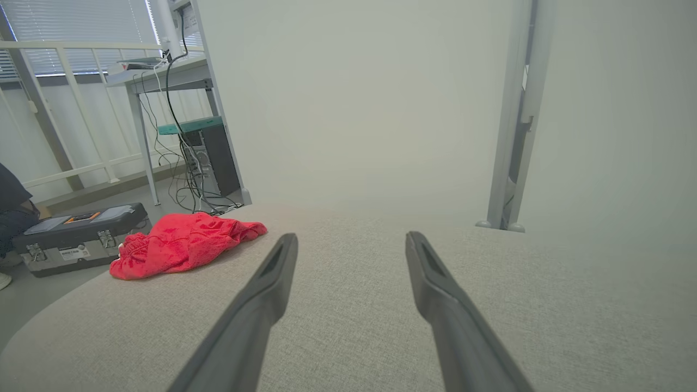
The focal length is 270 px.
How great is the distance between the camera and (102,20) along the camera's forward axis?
78.59 inches

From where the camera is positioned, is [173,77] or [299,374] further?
[173,77]

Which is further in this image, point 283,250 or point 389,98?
point 389,98

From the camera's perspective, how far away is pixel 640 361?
7.44 inches

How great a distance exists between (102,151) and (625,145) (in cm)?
301.4

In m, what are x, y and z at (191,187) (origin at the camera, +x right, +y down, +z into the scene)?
(-0.989, -0.193, 1.689)

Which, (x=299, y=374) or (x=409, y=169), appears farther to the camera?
(x=409, y=169)

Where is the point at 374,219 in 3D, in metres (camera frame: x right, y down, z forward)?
(0.047, 0.003, 0.481)

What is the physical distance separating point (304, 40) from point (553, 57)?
0.604m

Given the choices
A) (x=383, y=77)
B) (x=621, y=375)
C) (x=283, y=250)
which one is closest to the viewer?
(x=283, y=250)

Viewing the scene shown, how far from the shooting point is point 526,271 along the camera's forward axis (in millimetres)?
300

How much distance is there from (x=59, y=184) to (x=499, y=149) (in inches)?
112.37

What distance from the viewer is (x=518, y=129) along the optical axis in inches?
23.06

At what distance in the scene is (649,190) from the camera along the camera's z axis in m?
0.500

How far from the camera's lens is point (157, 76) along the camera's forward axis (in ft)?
3.855

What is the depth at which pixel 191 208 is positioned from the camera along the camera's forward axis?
1.671m

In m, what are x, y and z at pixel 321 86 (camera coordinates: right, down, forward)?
(-0.078, -0.383, 0.778)

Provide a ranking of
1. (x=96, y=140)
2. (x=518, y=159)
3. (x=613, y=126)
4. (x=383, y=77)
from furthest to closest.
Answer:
(x=96, y=140), (x=383, y=77), (x=518, y=159), (x=613, y=126)

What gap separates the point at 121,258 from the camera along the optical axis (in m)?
0.405

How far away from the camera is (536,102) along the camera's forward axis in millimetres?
547

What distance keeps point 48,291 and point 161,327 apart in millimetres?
1245

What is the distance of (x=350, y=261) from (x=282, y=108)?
0.714m

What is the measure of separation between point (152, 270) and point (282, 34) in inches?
29.03
